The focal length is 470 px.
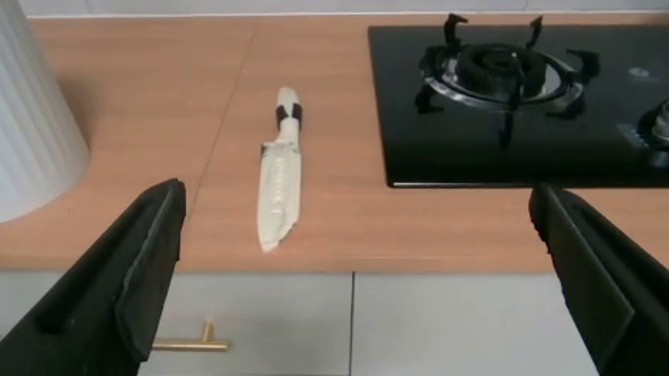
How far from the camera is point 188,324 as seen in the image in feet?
1.60

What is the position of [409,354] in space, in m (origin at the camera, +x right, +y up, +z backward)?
(0.092, -0.205, -0.562)

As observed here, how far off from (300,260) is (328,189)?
0.09 m

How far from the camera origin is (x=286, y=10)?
0.85 meters

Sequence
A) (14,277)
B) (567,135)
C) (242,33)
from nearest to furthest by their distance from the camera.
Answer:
1. (14,277)
2. (567,135)
3. (242,33)

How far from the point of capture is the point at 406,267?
15.99 inches

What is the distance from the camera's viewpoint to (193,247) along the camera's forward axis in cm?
40.7

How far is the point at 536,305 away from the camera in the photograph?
1.555 ft

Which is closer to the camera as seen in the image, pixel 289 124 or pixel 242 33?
pixel 289 124

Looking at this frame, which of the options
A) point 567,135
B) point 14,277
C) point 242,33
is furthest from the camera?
point 242,33

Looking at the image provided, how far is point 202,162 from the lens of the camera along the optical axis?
1.628 feet

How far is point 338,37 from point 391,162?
306mm

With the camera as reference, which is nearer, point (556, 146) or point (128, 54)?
point (556, 146)

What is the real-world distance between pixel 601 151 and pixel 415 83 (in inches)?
9.11

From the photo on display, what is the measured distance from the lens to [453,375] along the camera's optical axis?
2.003 feet

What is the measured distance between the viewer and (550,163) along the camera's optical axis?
19.59 inches

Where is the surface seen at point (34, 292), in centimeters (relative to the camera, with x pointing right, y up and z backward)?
(-28.7, -10.1, -43.1)

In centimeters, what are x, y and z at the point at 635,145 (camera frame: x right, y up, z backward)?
(33.8, 4.8, -52.4)

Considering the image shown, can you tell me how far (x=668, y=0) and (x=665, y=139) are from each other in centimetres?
47.6

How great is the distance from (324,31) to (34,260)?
517 mm

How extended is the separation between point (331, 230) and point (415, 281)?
0.309 feet

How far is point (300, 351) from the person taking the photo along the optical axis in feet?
1.80

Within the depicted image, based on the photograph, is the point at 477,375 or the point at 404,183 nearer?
the point at 404,183
